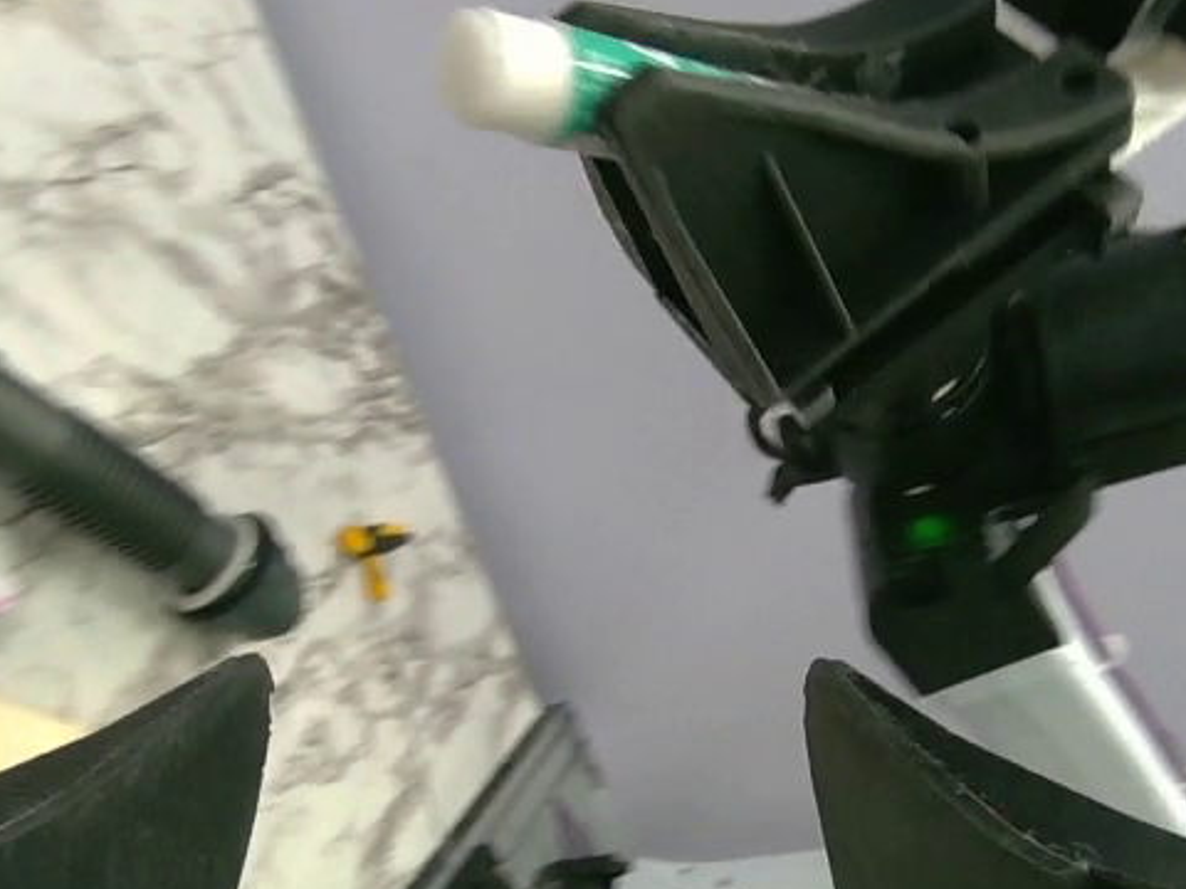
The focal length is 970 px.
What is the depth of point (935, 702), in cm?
36.5
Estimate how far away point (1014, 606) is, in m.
0.330
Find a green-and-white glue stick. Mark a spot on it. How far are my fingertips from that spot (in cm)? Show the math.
Where the fingertips would meet: pixel (537, 680), depth ≈ 14.9 cm
Green-and-white glue stick: pixel (532, 77), depth ≈ 15.6 cm
Ahead = object depth - fingertip depth = 15.6 - 14.9 = 0.7 cm
Right of the fingertips ≈ -0.1 cm
Down from the fingertips ≈ -9.7 cm
Distance = sqrt(ahead^2 + right^2 + down^2) = sqrt(0.7^2 + (-0.1)^2 + (-9.7)^2) = 9.7 cm
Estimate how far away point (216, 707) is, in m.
0.123
